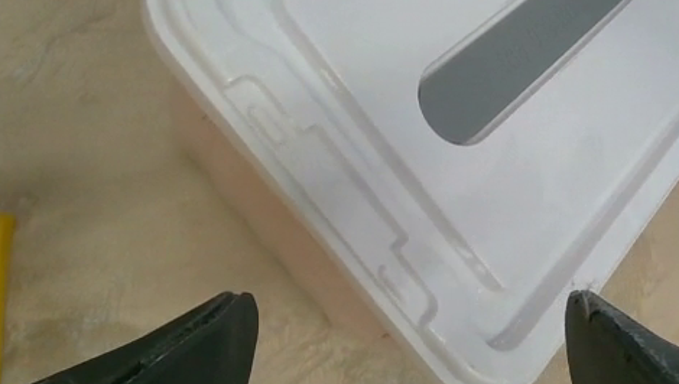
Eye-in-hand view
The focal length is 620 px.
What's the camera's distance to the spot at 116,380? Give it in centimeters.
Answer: Depth: 9 centimetres.
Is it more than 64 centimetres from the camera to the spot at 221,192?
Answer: no
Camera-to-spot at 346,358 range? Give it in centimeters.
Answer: The spot at 346,358 sits about 37 centimetres away.
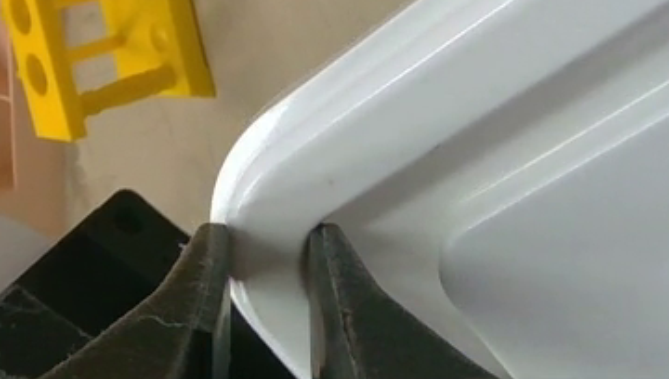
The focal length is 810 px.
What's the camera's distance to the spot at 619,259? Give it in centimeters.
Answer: Depth: 15 centimetres.
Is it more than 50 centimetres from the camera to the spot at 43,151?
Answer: yes
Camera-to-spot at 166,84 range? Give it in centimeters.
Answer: The spot at 166,84 sits about 45 centimetres away.
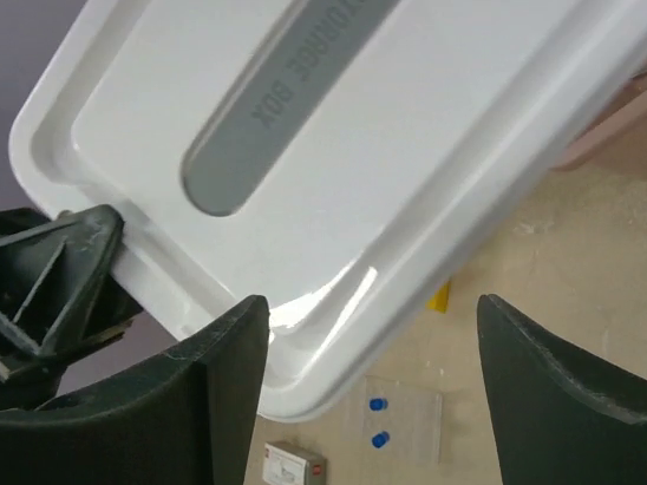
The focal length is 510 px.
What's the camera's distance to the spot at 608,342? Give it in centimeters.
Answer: Depth: 41 centimetres.
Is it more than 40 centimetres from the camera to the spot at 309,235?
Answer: no
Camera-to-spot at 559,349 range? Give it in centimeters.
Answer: The spot at 559,349 sits about 10 centimetres away.
